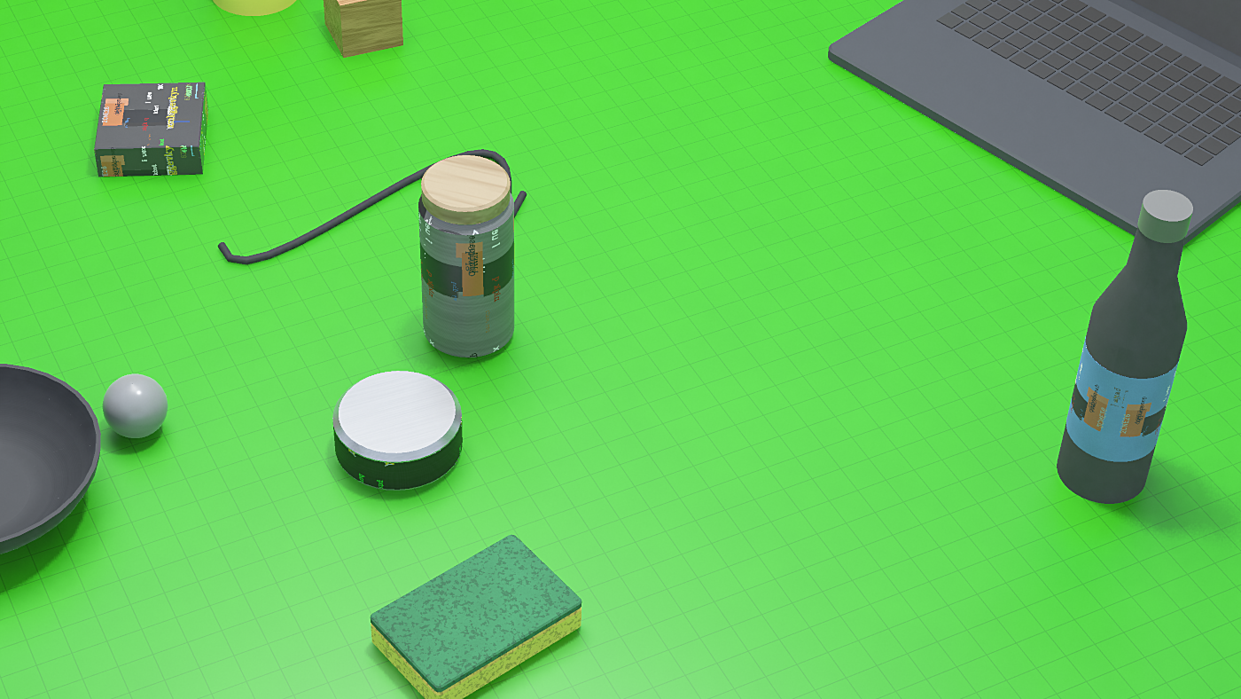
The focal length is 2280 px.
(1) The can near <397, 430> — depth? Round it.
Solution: 1.5 m
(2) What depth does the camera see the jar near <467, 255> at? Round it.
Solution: 1.5 m
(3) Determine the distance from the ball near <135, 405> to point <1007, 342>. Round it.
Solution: 0.6 m
